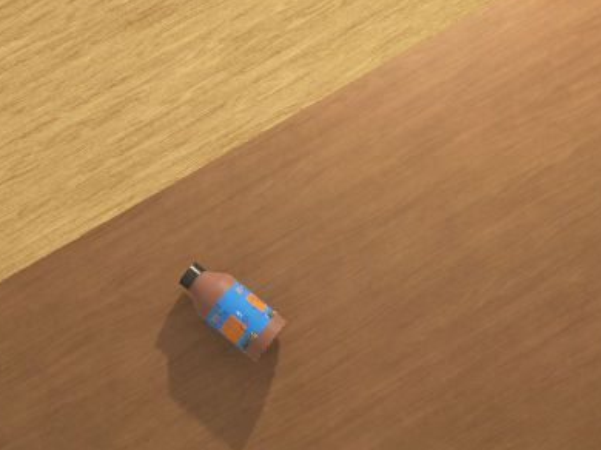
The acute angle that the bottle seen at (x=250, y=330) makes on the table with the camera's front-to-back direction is 55 degrees.
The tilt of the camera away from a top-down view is 8 degrees.
